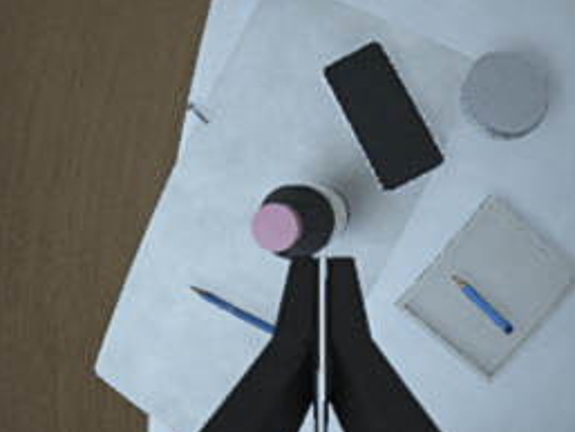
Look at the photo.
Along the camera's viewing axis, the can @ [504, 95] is 34.0 cm out.
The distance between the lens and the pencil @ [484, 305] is 37.8 cm.
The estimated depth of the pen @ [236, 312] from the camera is 44.4 cm.
